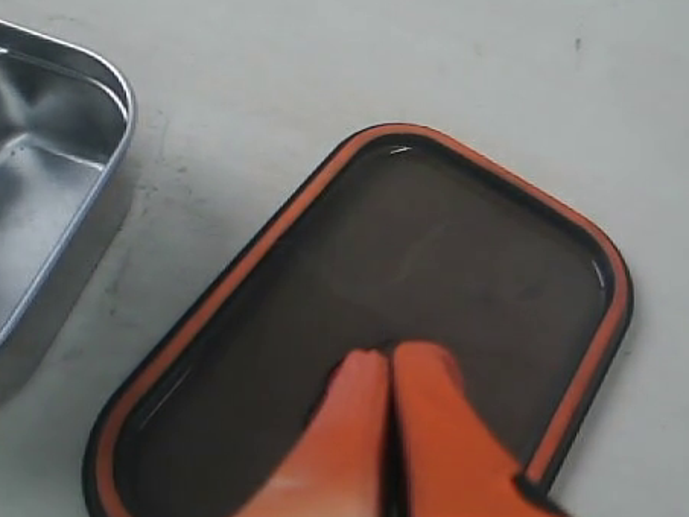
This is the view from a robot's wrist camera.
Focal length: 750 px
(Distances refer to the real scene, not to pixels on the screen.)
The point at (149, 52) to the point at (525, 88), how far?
19.9 cm
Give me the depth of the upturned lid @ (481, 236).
34.7 cm
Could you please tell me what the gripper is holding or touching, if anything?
The gripper's fingers are over the dark, rounded rectangular lid, but it isn't clear whether they are touching or holding anything.
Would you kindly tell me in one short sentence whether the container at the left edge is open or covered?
The container is open at the top.
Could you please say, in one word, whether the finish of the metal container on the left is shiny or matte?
Shiny
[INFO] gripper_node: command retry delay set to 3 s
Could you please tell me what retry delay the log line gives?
3 seconds
